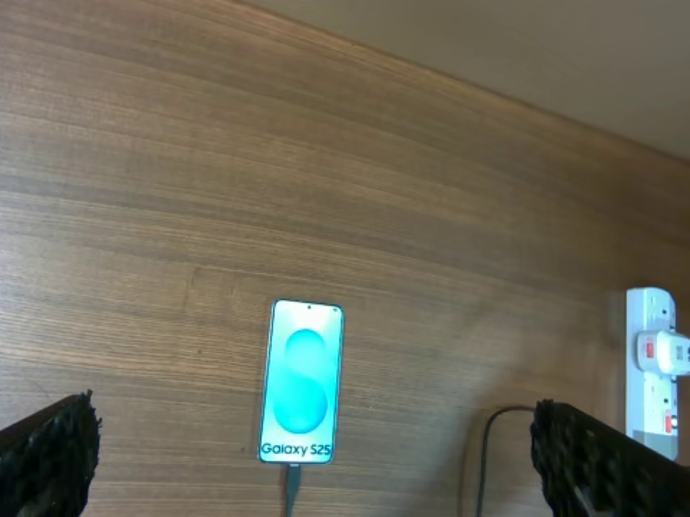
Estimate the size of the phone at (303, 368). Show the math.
Actual size ≈ 14.4 cm
Edges: (295, 462), (309, 304)
Apparent size = √((309 - 295)² + (462 - 304)²) = 159 px
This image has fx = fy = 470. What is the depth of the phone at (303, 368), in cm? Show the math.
Distance from the camera = focal length · actual size / apparent size = 470 · 14.4 / 159 = 42.6 cm
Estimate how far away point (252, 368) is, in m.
0.426
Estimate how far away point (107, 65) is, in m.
0.432
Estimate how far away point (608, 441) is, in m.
0.076
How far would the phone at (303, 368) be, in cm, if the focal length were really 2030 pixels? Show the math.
Distance from the camera = focal length · actual size / apparent size = 2030 · 14.4 / 159 = 183.8 cm
